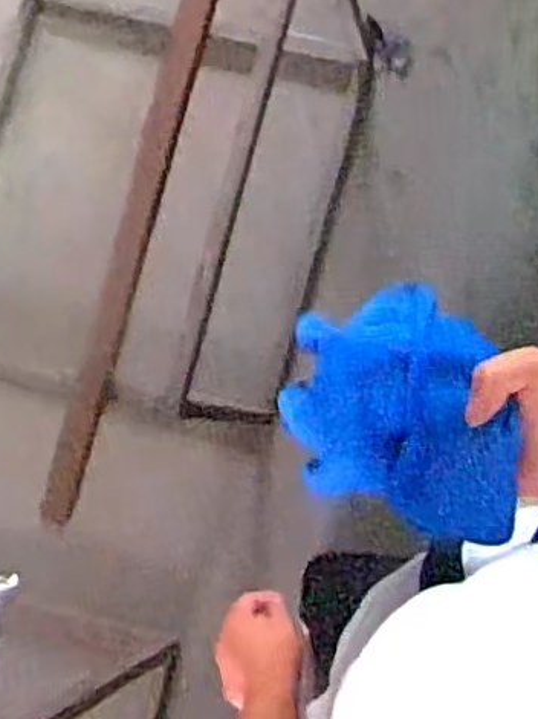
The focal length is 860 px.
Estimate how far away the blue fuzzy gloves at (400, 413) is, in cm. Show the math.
Edges: (424, 284), (426, 536)
True size ≈ 14.3 cm
Size in the image = √((426 - 424)² + (536 - 284)²) = 252 px
Distance from the camera = focal length · true size / size in the image = 860 · 14.3 / 252 = 48.8 cm
